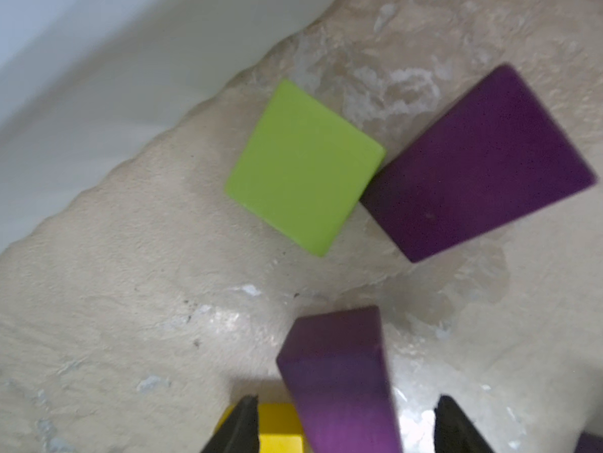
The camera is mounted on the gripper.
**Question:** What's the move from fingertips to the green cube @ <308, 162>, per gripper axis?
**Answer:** left 9 millimetres / up 63 millimetres / forward 15 millimetres

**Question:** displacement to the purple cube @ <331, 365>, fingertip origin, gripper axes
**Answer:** left 5 millimetres / up 13 millimetres / forward 3 millimetres

